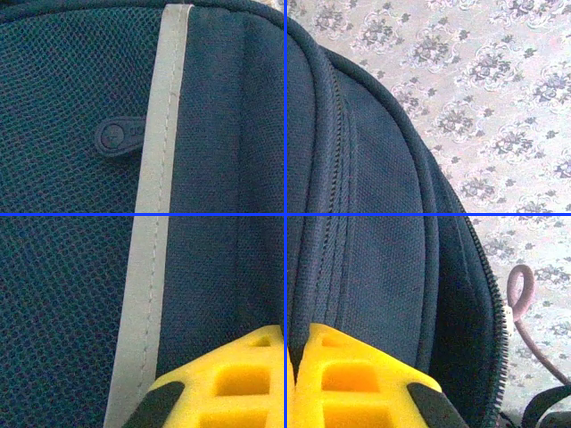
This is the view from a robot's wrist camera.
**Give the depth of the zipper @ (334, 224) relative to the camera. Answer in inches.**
About 3.6 inches.

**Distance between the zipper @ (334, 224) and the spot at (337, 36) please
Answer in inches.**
About 22.0 inches.

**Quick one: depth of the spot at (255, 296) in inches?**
About 3.6 inches.

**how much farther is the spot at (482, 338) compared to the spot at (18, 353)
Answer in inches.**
About 0.9 inches.

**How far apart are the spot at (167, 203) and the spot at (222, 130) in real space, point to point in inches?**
About 1.1 inches.

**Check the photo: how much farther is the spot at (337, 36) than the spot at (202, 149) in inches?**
About 18.0 inches.

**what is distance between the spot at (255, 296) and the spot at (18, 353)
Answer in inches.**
About 2.7 inches.

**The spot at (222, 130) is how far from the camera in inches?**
About 4.2 inches.

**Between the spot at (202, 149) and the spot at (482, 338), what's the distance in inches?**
About 4.4 inches.

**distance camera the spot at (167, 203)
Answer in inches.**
About 4.0 inches.

